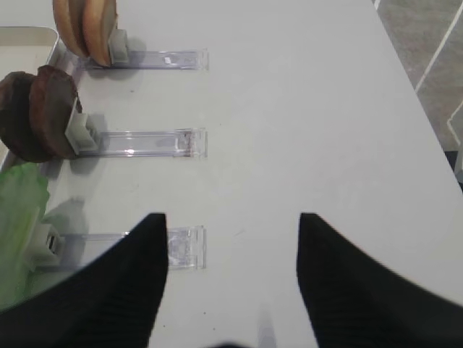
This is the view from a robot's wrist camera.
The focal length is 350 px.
Q: Compute the displacement from the fingertips to the meat patties at 40,112 in the end-effector frame.
A: 144 millimeters left, 5 millimeters up, 159 millimeters forward.
